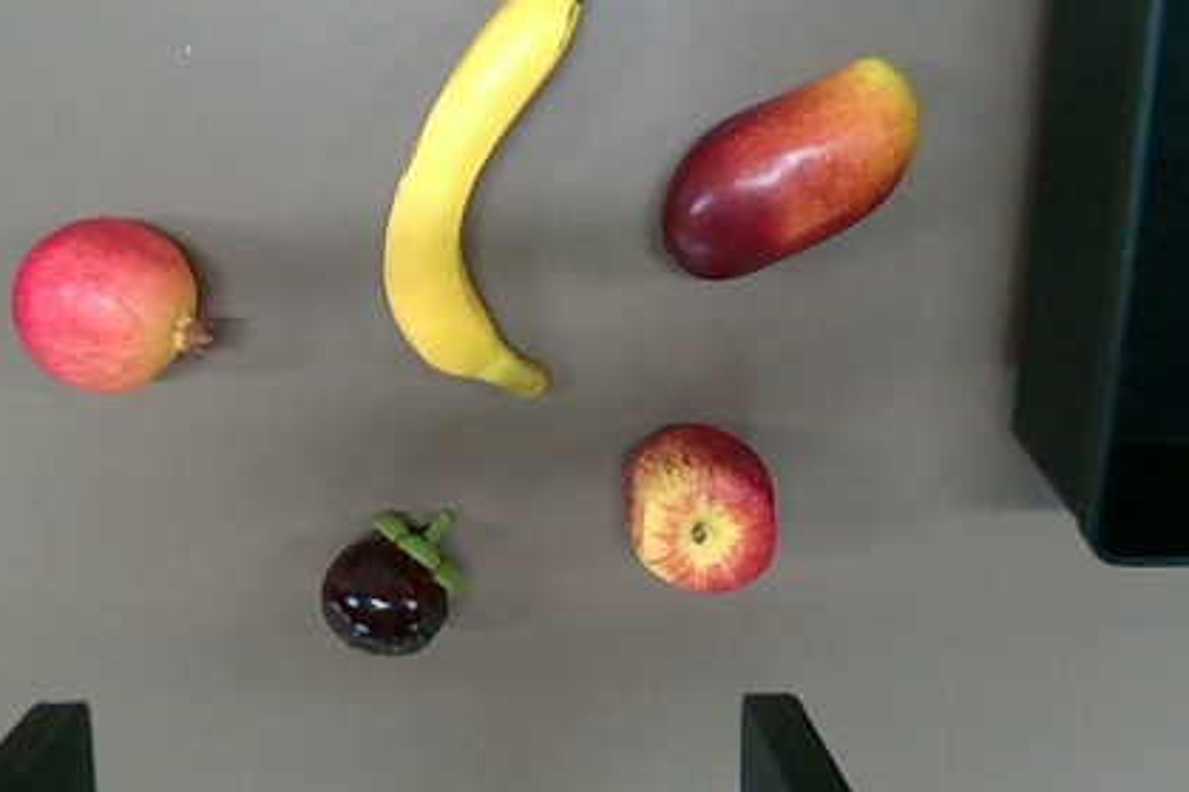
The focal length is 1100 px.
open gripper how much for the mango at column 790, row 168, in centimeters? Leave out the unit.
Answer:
6.3
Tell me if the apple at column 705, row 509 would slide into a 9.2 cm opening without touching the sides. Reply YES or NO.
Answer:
YES
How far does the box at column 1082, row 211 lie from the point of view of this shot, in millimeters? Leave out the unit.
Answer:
441
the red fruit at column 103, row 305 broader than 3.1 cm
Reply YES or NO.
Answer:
YES
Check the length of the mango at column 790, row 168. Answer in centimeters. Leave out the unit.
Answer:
11.5
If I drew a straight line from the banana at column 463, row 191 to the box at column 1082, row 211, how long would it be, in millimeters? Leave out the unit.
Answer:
253
